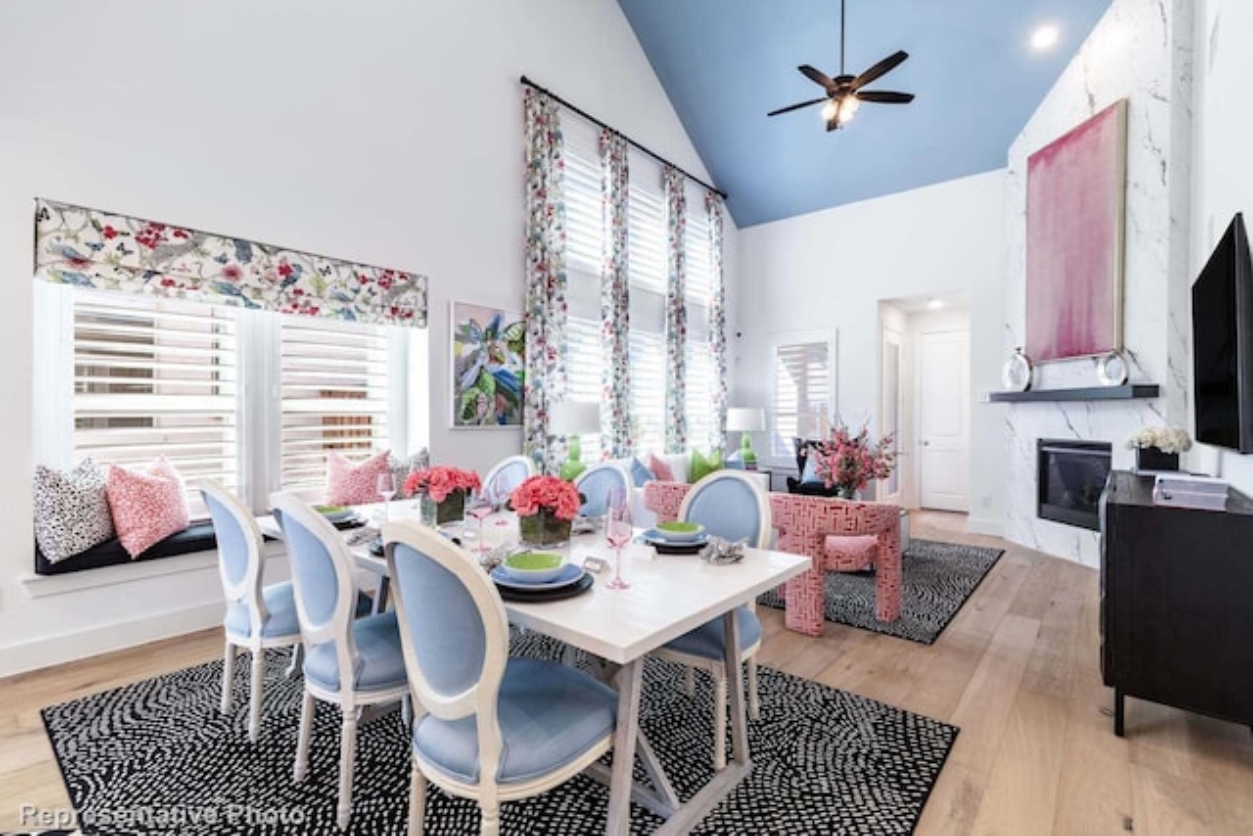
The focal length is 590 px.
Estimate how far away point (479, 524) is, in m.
2.366
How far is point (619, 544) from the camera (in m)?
1.684
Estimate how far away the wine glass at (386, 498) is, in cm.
252.5
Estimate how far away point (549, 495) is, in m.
1.940
